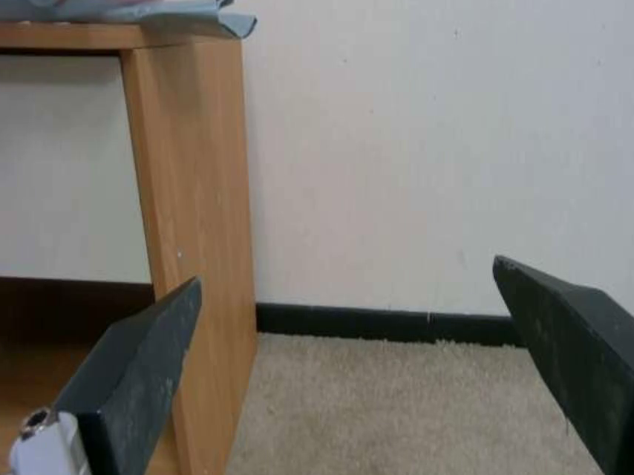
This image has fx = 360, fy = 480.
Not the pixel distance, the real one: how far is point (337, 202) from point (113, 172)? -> approximately 0.442m
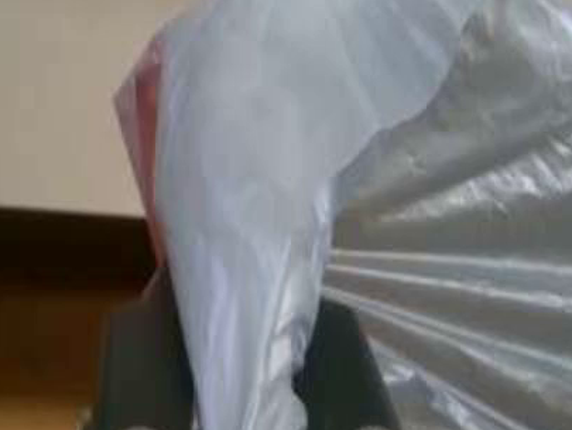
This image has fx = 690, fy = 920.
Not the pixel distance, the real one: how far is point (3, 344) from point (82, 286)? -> approximately 0.096m
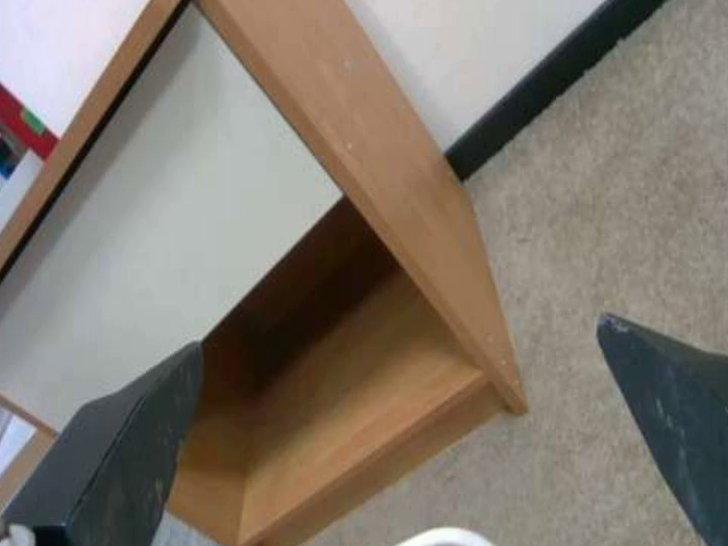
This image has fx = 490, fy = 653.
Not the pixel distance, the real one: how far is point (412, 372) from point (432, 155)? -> approximately 0.242m
